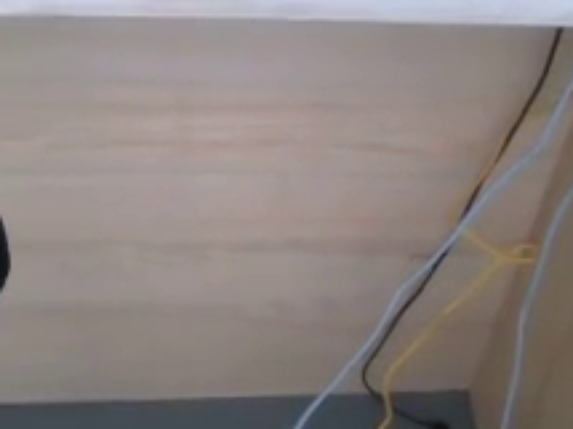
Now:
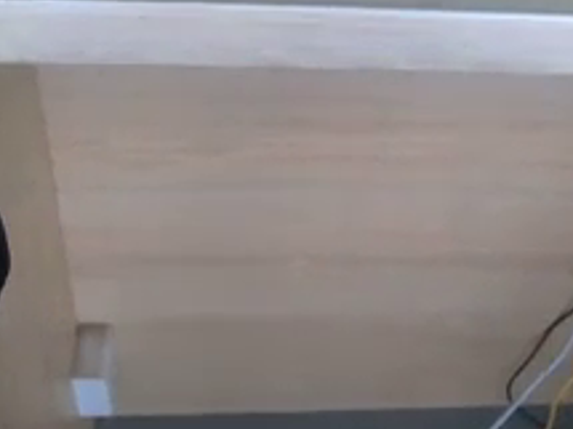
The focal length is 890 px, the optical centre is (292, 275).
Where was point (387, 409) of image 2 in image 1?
[250, 395]
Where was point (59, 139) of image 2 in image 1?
out of view
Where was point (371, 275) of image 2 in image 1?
[203, 260]
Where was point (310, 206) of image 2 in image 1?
[124, 190]
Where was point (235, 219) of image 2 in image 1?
[52, 204]
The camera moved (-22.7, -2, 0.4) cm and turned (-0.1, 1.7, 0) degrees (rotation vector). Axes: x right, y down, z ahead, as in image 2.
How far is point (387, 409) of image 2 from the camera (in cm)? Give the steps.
Match in image 1: (250, 395)
Lens distortion: small
Without the rotation = (250, 395) rotated by (0.1, -1.7, 0) degrees = (224, 394)
Shift in x = 224 − 387 = -163 px
Pixels from centre = 224 − 292 = -68 px
Depth = (focal length × move right − pixels from centre × move ahead) ÷ shift = (890 × (-22.7) − (-68) × 0.4) ÷ (-163) = (-20203 − (-27.2)) ÷ (-163) = -20175.8 ÷ (-163) = 123.8 cm
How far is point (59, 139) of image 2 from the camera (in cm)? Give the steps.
Match in image 1: out of view, so can't triangulate
Depth by eye ≈ 83.5 cm
